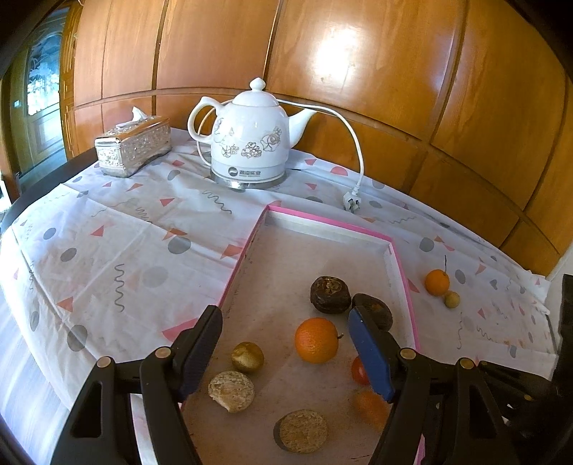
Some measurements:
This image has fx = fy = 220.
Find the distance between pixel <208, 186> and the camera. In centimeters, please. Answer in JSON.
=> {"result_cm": 35.1}
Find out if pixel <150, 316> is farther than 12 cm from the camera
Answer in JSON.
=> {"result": true}
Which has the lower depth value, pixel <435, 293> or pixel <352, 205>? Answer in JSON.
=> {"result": "pixel <435, 293>"}
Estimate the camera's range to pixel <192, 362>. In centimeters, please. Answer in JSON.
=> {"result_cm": 7.0}
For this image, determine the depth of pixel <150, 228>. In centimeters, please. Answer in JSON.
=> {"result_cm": 25.9}
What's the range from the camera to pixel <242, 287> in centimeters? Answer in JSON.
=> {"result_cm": 21.6}
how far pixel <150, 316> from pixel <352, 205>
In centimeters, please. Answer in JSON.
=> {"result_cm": 35.2}
